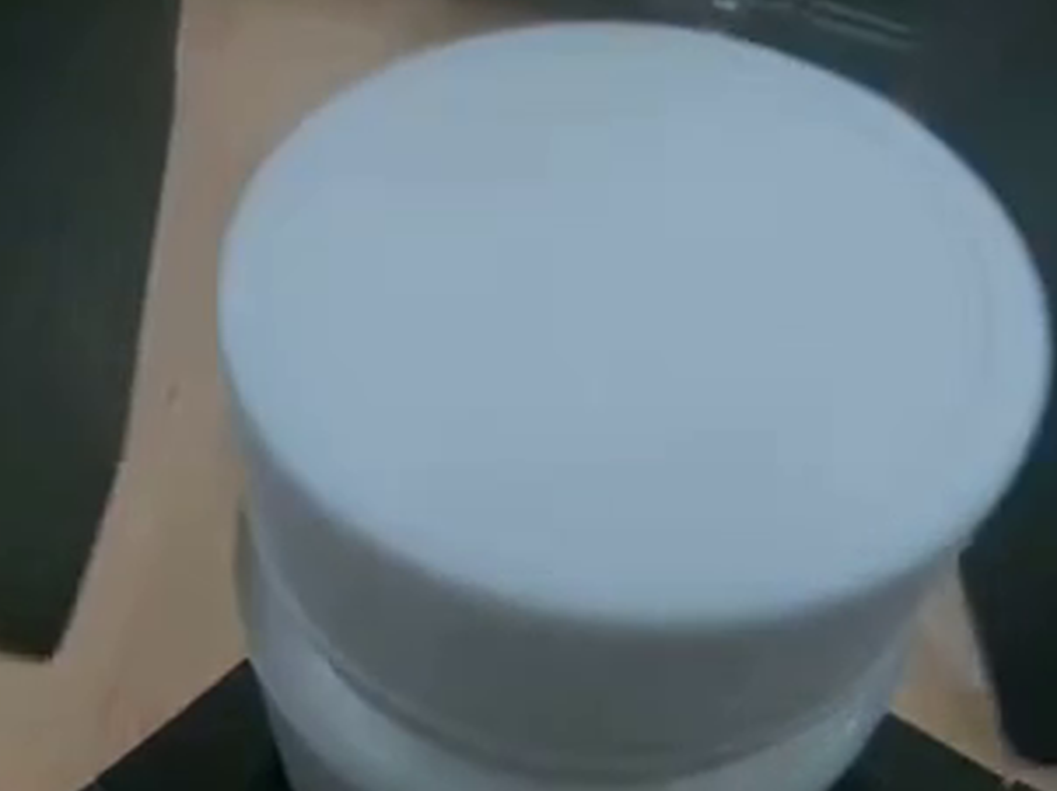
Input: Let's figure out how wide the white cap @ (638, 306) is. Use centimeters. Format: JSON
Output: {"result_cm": 3.5}
